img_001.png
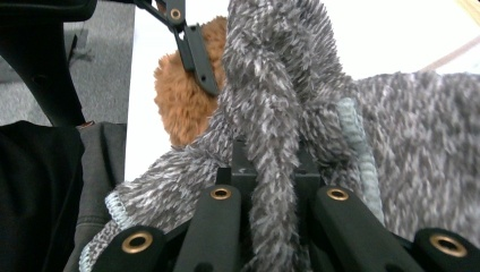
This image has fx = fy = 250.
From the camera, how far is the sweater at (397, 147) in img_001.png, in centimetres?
9.5 centimeters

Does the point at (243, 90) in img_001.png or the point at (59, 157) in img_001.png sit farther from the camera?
the point at (59, 157) in img_001.png

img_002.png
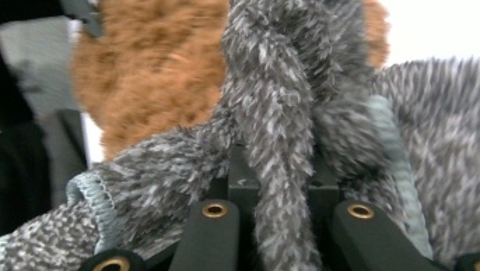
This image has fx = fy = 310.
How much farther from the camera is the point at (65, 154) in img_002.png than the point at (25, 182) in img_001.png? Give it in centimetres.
9.1 centimeters

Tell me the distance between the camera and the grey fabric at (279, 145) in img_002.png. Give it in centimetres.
7.8 centimeters

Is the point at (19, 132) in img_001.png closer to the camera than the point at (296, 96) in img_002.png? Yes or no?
no

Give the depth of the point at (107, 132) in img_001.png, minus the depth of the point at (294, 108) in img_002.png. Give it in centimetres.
28.8 centimeters

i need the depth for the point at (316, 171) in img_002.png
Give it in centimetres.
8.4 centimeters

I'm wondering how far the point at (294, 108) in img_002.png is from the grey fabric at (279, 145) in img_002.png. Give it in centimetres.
1.1 centimeters

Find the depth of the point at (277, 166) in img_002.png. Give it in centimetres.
7.7 centimeters

